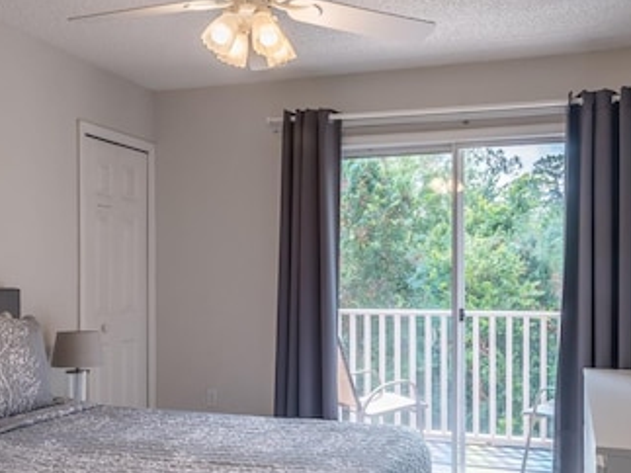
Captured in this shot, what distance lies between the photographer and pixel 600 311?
11.0 ft

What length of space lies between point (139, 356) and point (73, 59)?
1.90m

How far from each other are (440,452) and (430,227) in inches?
57.6

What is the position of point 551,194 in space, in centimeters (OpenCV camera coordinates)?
(138, -24, 372)

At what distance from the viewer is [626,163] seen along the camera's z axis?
340 cm

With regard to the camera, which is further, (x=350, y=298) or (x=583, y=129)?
(x=350, y=298)

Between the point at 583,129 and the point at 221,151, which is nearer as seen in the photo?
the point at 583,129

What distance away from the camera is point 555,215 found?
3.70 metres

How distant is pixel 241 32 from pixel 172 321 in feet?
8.51

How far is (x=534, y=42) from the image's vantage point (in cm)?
352

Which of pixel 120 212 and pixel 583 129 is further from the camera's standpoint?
pixel 120 212

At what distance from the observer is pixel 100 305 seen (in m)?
3.95

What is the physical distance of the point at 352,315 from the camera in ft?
13.9

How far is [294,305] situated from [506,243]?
134 centimetres

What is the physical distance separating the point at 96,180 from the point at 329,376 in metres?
1.86

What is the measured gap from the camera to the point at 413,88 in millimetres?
3975

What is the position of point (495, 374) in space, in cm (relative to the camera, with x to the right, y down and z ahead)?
(117, 90, 404)

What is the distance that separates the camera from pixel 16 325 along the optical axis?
280 cm

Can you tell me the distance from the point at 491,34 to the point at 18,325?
2727 millimetres

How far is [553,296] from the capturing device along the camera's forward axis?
373cm

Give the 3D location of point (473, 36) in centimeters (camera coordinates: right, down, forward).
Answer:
(84, -104, 346)
